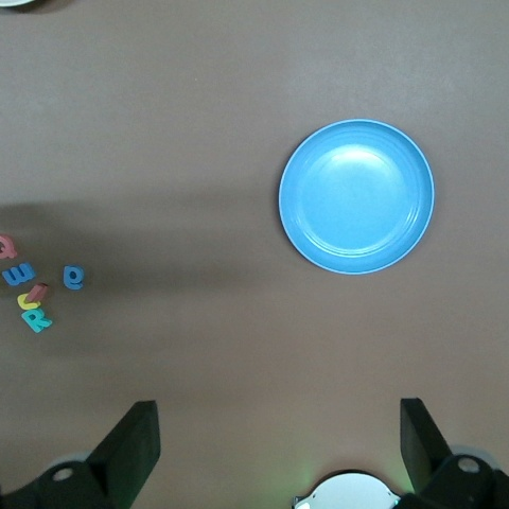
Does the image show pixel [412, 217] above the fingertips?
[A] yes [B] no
A
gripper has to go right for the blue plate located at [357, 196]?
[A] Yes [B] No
A
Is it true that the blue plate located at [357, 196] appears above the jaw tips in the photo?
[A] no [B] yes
B
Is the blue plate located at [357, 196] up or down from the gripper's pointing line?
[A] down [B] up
B
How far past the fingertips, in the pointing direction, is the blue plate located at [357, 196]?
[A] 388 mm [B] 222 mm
A
